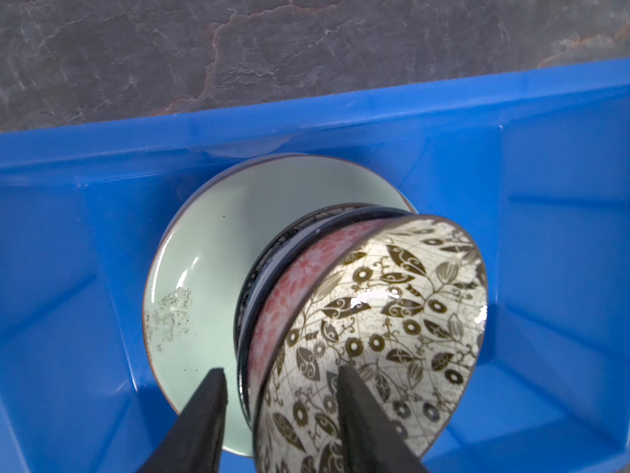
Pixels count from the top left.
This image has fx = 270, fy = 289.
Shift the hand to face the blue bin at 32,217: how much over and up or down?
left 0.125 metres and up 0.032 metres
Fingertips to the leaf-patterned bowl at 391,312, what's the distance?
0.087 metres
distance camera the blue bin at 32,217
0.138 metres
